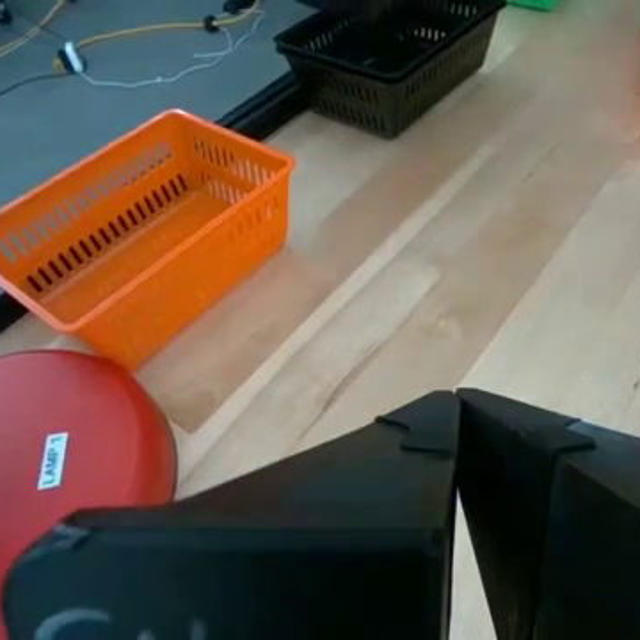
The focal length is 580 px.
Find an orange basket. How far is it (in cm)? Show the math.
Location: (118, 249)
Endpoints: (86, 160), (207, 307)
Size in pixels = sqrt((207 - 86)**2 + (307 - 160)**2) = 190 px
Real size ~ 11.1 cm
Distance = focal length * real size / size in pixels = 580 * 11.1 / 190 = 33.9 cm
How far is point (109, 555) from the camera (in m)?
0.034
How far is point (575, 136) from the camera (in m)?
0.422
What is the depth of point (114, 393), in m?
0.262
